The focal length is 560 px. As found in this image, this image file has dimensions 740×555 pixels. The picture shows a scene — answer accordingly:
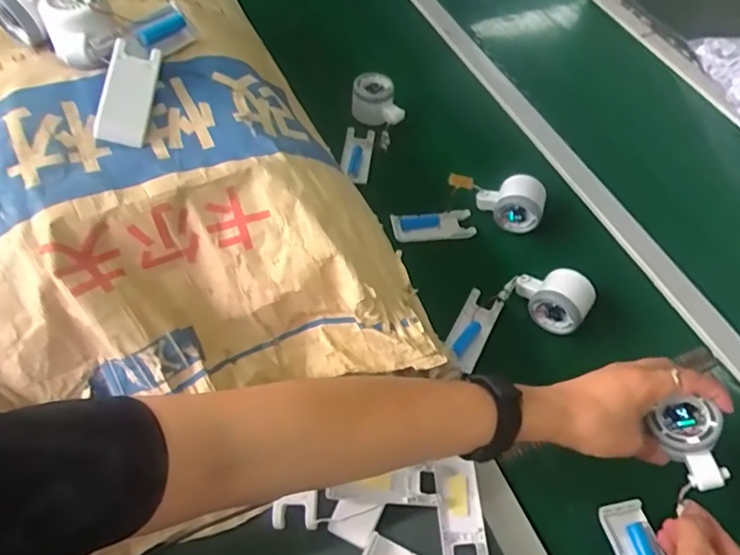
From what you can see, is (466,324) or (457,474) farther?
(466,324)

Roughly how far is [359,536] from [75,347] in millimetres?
290

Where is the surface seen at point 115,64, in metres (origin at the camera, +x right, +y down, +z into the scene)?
(-0.228, -0.191, 0.506)

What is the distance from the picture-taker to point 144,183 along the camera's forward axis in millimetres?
457

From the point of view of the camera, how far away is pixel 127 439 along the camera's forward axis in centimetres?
30.7

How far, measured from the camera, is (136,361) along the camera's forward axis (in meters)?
0.437

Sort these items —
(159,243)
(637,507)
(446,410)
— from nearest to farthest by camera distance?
(446,410) < (159,243) < (637,507)

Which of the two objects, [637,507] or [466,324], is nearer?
[637,507]

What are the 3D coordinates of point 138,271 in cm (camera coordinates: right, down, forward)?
(-19.0, -0.5, 46.1)

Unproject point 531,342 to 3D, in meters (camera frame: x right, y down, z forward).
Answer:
(0.204, 0.082, 0.713)

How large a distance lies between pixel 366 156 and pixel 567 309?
0.358 m

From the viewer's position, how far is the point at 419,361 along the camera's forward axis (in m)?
0.472

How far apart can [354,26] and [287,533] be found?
4.100ft

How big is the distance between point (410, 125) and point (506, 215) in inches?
9.12

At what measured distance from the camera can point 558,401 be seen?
0.438 m

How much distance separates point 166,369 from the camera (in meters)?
0.443

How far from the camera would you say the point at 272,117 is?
0.547 m

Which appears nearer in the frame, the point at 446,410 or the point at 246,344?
the point at 446,410

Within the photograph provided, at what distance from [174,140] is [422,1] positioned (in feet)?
3.207

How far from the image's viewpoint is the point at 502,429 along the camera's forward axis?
423 millimetres

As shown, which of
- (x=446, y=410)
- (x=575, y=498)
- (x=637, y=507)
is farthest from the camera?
(x=575, y=498)

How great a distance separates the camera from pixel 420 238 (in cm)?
73.0

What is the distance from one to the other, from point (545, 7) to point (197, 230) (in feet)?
3.700
